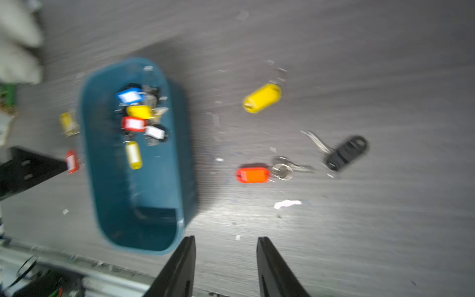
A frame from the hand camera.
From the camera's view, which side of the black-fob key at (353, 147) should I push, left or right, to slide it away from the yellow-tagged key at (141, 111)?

Left.

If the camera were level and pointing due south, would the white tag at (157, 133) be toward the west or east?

East.

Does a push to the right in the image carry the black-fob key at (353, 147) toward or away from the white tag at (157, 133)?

Away from.

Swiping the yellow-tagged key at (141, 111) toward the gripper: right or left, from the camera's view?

Right.

